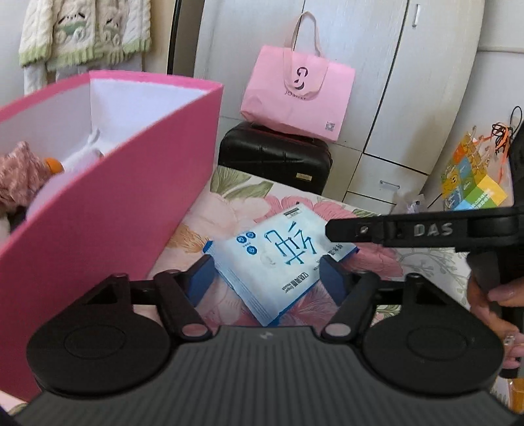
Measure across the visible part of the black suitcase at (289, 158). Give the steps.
Actual size ≈ 34.3 cm
Edges: (223, 139), (329, 170)
Size in the image = sqrt((329 - 223)^2 + (170 - 139)^2) = 110 px
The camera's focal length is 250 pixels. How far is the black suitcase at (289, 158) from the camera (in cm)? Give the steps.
Distance from the camera = focal length * actual size / size in the image = 250 * 34.3 / 110 = 78.0 cm
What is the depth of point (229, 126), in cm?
92.2
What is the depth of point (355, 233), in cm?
14.8
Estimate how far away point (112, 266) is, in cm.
11.4
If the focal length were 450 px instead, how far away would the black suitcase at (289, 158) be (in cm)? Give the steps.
Distance from the camera = focal length * actual size / size in the image = 450 * 34.3 / 110 = 140.3 cm
